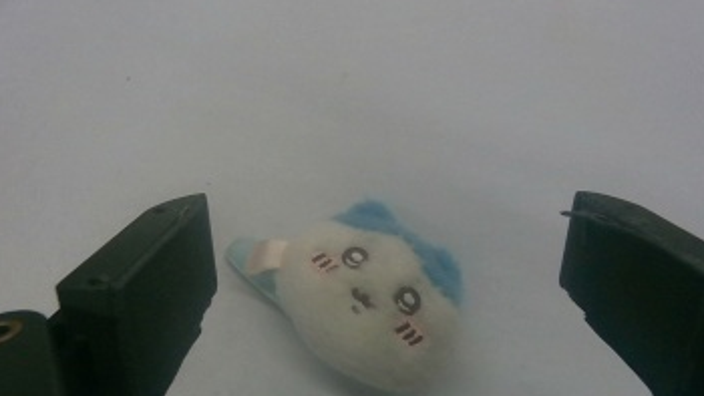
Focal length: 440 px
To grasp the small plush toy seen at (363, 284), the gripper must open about 6 centimetres.
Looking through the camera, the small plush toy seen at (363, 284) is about 13 centimetres away.
